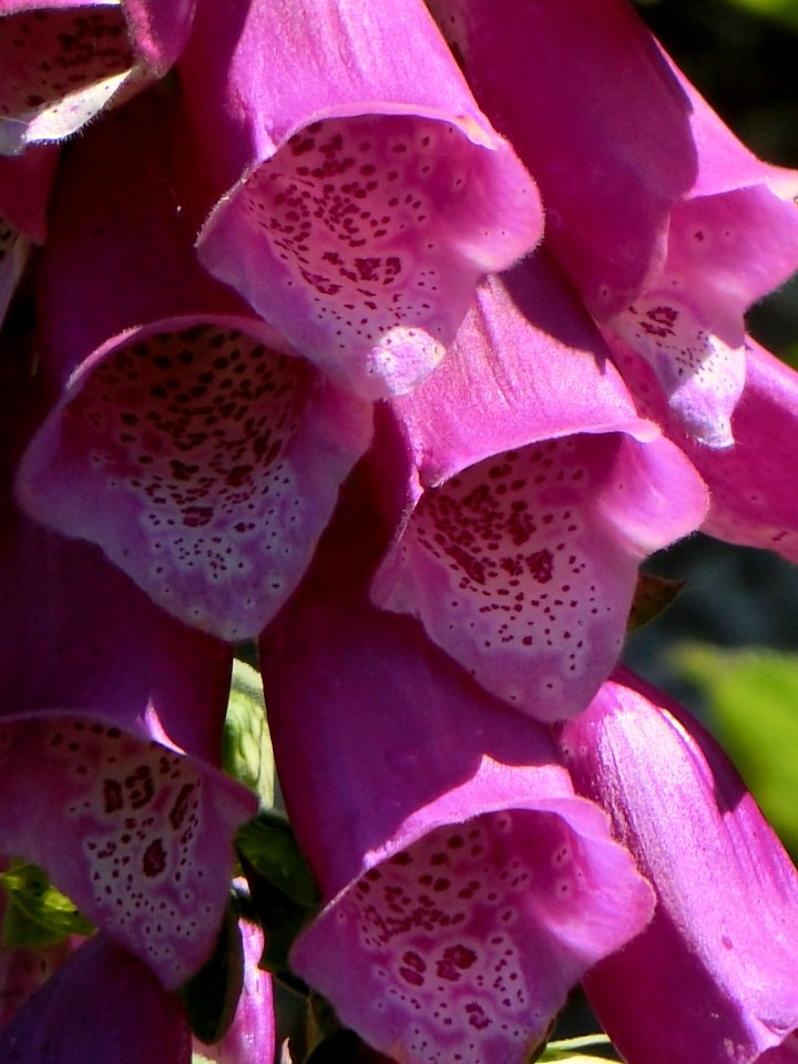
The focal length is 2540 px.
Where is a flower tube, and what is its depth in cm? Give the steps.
Position in the image: (173, 392)
Edge pixels: (93, 131), (248, 632)
Size in the image = √((248 - 93)² + (632 - 131)²) = 524 px
Physical size ≈ 4.0 cm
Distance = focal length · physical size / size in the image = 2540 · 4.0 / 524 = 19.4 cm
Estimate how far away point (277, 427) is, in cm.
19.8
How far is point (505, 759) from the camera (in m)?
0.20
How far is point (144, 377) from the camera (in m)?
0.20
